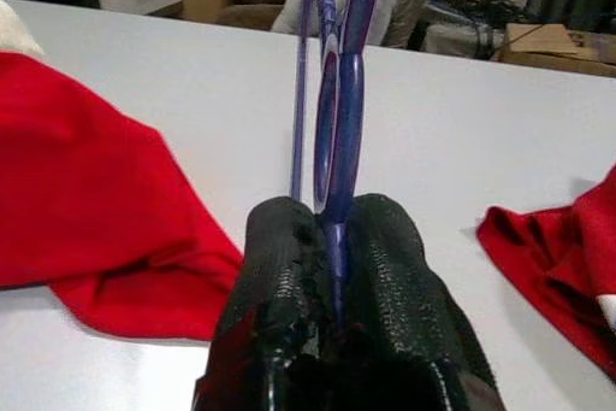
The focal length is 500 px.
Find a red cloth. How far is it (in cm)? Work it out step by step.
Position in the image: (36, 187)
Edges: (18, 284), (91, 93)
Span in the image = √((91 − 18)² + (284 − 93)²) = 204 px
Physical span ≈ 10.5 cm
Depth = focal length × physical span / span in the image = 500 × 10.5 / 204 = 25.7 cm
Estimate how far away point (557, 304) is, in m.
0.25
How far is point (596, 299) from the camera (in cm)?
23.3
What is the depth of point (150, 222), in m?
0.25
